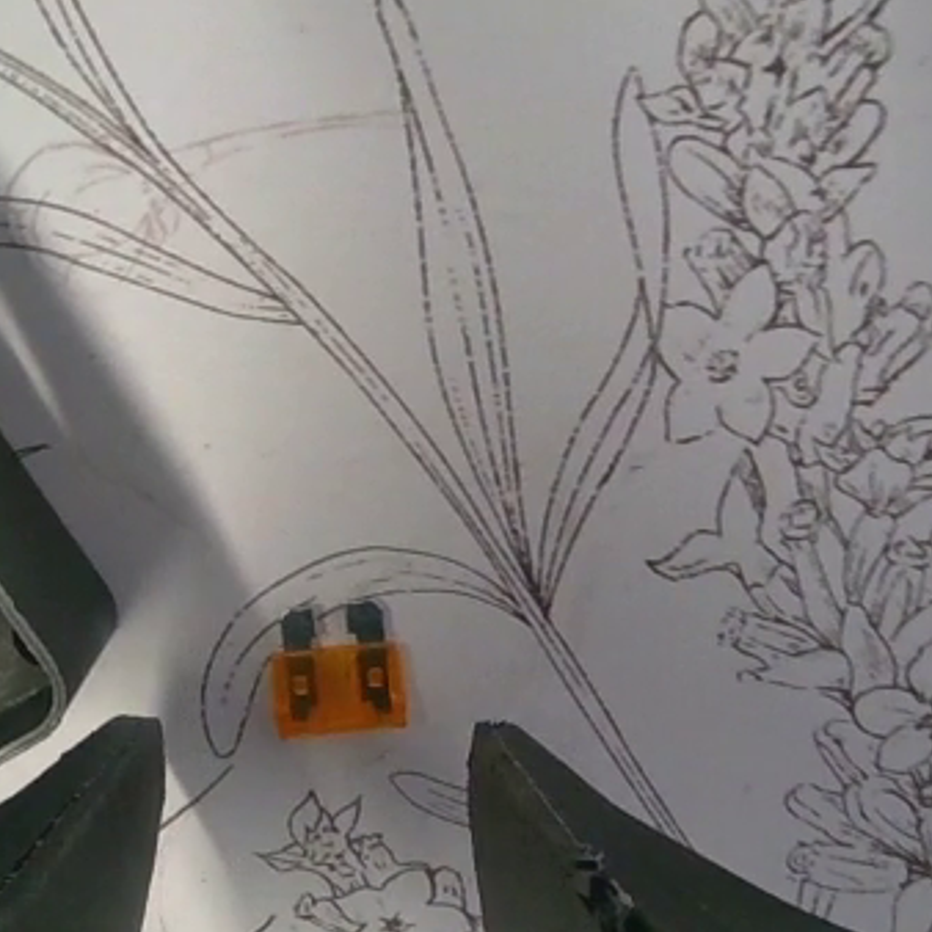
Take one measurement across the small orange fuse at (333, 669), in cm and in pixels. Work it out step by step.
True size: about 1.9 cm
Endpoints: (270, 676), (401, 662)
Size in the image = sqrt((401 - 270)^2 + (676 - 662)^2) = 132 px
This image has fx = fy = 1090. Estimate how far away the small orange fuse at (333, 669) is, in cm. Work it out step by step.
Depth = focal length * true size / size in the image = 1090 * 1.9 / 132 = 15.7 cm
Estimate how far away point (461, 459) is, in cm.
14.8
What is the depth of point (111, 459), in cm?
14.8
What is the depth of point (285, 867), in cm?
16.5
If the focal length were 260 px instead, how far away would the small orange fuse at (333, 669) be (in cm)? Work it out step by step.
Depth = focal length * true size / size in the image = 260 * 1.9 / 132 = 3.7 cm
